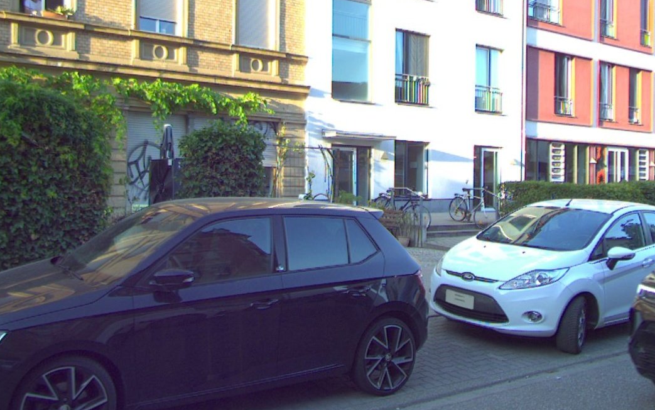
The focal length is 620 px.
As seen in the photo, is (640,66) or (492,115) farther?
(640,66)

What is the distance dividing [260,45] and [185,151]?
29.7ft

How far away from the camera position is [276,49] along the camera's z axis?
17.6m

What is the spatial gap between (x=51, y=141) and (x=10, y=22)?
7642mm

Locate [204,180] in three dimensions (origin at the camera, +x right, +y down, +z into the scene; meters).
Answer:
(-1.82, -0.34, 8.96)

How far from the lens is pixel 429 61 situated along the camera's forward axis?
70.2ft

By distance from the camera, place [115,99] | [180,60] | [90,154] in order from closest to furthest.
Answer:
[90,154], [115,99], [180,60]

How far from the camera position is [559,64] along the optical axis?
2644 centimetres

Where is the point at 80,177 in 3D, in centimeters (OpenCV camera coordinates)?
(-322, -35, 777)

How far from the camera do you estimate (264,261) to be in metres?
4.44

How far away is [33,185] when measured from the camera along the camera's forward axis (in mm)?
7328

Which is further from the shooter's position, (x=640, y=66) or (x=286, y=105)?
(x=640, y=66)

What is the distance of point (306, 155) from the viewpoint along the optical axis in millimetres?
18373

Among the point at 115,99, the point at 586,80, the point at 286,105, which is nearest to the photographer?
the point at 115,99

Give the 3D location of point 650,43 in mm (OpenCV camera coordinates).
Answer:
(15144, -7368, 30470)

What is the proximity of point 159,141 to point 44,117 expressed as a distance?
5.87 metres

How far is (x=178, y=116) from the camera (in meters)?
16.2

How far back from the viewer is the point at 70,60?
14041 mm

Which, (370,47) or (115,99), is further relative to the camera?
(370,47)

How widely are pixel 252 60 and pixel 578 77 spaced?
15918 millimetres

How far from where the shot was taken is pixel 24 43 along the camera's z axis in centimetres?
1349

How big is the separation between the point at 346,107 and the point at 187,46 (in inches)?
216

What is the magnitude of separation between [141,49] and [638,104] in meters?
24.2
